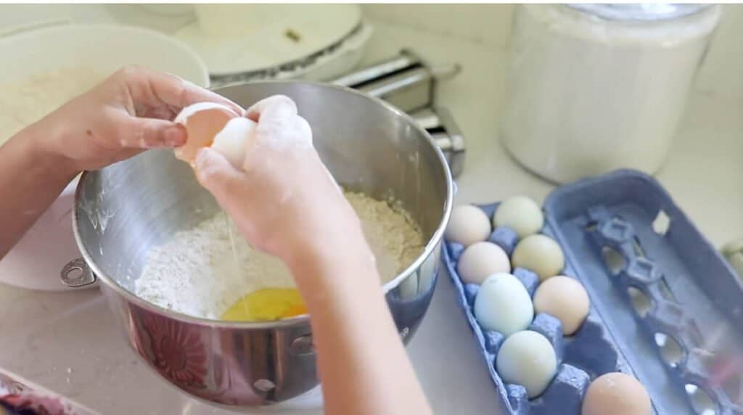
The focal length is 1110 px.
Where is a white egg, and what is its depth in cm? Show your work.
Location: (527, 361)
Edge pixels: (511, 337), (546, 388)
Span in the image = √((546 − 511)² + (388 − 337)²) = 62 px
Physical span ≈ 4.0 cm
Depth = focal length × physical span ÷ span in the image = 1110 × 4.0 ÷ 62 = 71.6 cm
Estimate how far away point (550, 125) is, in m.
0.865
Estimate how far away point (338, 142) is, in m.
0.814
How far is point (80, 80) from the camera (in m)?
0.868
